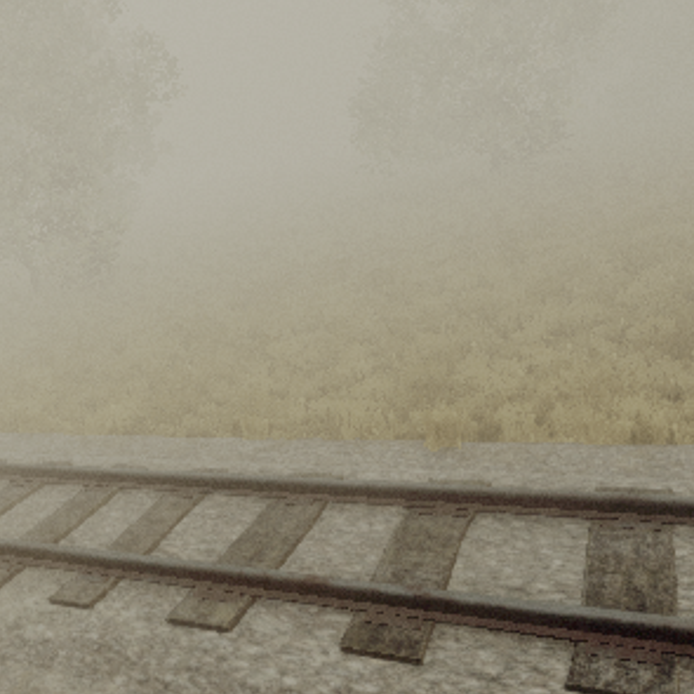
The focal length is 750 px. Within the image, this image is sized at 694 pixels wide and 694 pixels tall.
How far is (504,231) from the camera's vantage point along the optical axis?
69.4 ft

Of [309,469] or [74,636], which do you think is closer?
[74,636]

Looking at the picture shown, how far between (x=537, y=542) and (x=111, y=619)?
335 centimetres

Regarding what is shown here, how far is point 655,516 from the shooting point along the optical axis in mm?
6013

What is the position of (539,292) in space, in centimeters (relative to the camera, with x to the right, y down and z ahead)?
(327, -84, 1433)

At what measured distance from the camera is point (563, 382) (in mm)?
9571

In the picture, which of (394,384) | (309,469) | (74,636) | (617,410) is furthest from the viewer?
(394,384)

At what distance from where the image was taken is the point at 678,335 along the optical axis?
447 inches

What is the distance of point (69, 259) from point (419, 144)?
49.6ft

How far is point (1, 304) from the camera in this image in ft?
70.2

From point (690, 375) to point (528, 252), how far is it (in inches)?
334

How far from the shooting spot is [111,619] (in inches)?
213

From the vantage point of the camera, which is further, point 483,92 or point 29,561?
point 483,92

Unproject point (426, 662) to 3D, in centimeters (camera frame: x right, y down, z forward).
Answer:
(50, 202, 470)

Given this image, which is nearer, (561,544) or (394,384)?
(561,544)

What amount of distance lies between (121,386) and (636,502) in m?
7.93

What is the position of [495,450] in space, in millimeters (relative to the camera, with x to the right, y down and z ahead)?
(1465, 1108, 8006)

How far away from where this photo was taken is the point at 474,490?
21.0 feet

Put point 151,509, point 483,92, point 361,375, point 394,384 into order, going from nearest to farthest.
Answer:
1. point 151,509
2. point 394,384
3. point 361,375
4. point 483,92

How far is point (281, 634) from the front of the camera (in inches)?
201

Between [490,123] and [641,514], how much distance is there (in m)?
26.0

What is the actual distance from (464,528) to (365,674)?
183 centimetres

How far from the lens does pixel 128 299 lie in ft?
70.0
